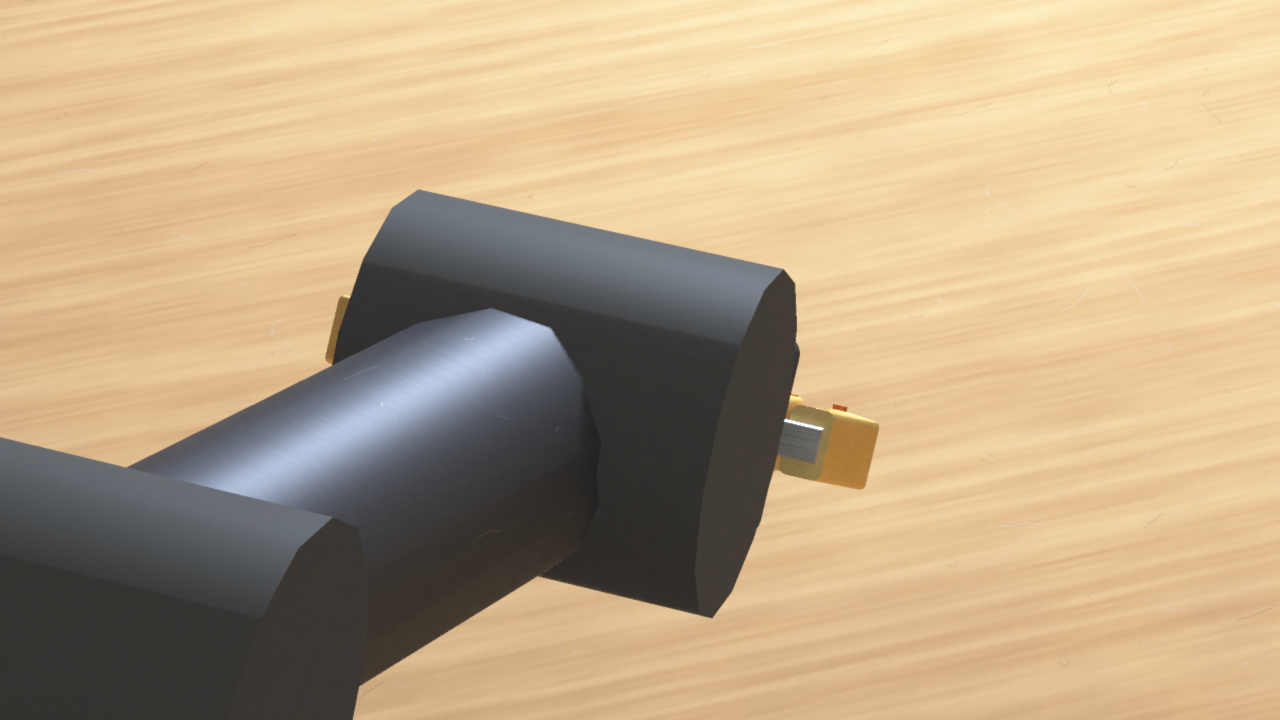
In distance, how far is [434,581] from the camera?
763mm

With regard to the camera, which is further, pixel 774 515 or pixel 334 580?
pixel 774 515

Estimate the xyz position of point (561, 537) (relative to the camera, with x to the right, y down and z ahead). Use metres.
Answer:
(-0.018, 0.040, 0.808)

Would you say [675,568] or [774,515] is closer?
[675,568]

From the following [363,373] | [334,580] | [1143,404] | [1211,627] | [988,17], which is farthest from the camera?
[988,17]

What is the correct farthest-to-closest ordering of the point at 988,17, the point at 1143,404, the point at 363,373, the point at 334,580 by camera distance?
the point at 988,17
the point at 1143,404
the point at 363,373
the point at 334,580

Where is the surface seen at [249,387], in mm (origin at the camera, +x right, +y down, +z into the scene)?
(-153, 11, 1410)

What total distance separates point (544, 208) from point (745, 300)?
0.675 meters

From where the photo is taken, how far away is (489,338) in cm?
80.8

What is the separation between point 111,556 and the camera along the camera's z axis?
684 millimetres

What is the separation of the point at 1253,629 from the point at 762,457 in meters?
0.500

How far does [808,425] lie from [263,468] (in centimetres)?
29.1

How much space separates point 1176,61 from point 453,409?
0.845 meters

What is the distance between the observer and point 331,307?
1445 millimetres

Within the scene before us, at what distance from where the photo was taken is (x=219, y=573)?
26.80 inches

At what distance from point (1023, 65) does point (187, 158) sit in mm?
363

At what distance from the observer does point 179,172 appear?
1505 mm

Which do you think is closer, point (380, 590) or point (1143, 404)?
point (380, 590)

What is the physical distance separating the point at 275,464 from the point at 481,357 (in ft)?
0.243

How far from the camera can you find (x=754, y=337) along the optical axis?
32.45 inches

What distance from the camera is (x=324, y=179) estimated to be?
1.503m

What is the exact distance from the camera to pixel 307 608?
700mm

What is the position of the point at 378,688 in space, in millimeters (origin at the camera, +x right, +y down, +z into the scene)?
(-94, 118, 1296)
